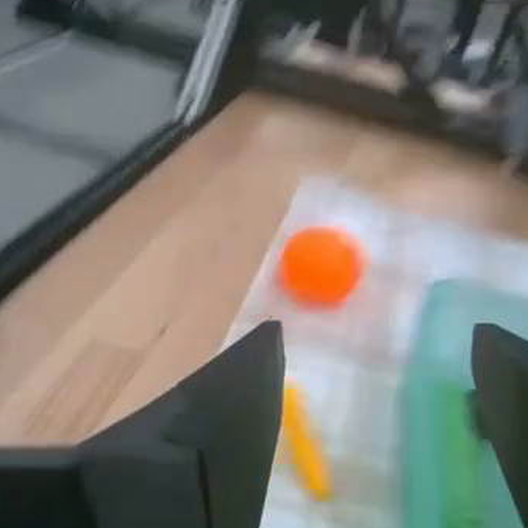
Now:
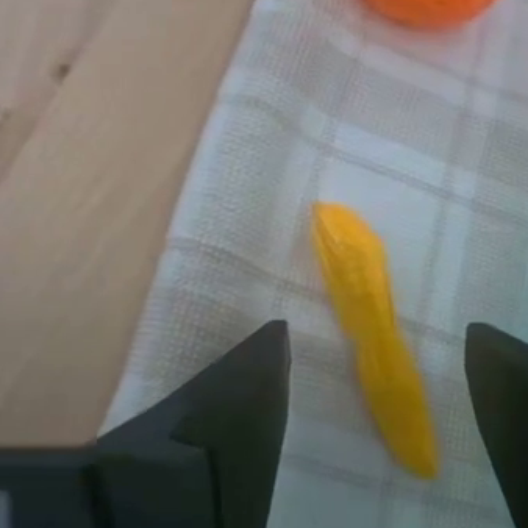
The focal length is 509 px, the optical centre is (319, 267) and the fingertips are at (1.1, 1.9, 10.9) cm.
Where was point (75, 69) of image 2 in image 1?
[168, 329]
